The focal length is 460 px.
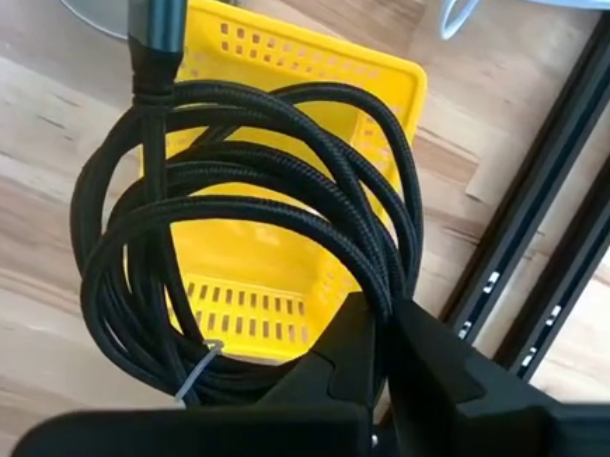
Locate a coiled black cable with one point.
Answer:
(250,202)

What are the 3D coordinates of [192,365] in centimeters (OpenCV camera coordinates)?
(-2.9, 3.6, 12.1)

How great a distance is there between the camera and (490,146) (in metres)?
0.28

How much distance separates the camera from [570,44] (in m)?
0.27

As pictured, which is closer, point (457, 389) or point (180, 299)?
point (457, 389)

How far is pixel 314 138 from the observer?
0.335 ft

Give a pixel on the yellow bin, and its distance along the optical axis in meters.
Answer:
(260,260), 0.269 meters

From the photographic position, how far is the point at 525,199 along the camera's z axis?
0.920ft

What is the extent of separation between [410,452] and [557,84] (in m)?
0.28

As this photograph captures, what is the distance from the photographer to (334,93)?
126 mm

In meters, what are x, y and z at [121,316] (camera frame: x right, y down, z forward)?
(-0.045, 0.022, 0.116)

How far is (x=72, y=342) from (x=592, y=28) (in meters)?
0.37

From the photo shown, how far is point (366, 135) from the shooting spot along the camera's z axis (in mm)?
253

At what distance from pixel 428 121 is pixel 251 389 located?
205 millimetres

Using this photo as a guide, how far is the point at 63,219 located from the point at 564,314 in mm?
322

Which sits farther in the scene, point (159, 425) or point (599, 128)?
point (599, 128)

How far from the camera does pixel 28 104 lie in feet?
0.78

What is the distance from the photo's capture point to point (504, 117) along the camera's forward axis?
27.7 cm

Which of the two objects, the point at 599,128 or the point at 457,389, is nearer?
the point at 457,389
